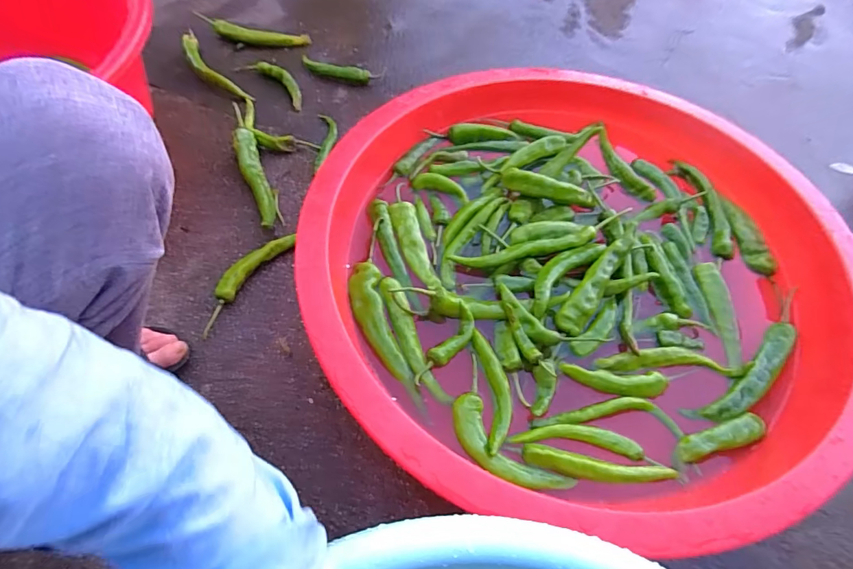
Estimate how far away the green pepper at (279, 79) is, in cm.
89.1
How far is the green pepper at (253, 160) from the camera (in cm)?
75.5
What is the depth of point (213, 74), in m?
0.841
